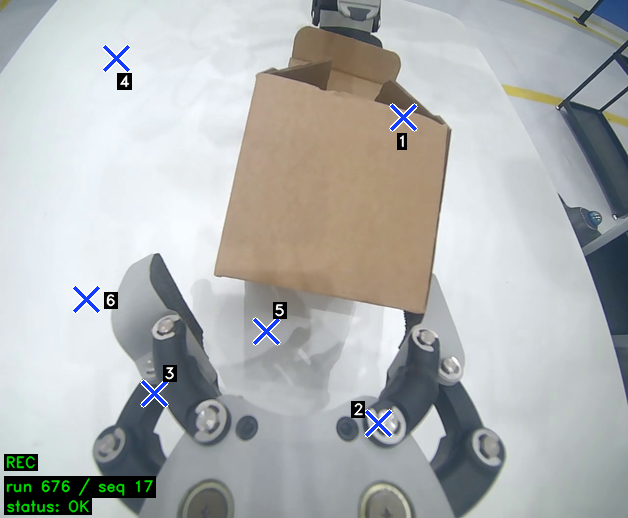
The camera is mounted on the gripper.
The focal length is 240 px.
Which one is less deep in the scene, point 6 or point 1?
point 1
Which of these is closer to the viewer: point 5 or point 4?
point 5
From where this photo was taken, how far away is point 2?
2.2 inches
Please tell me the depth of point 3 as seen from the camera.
3.0 inches
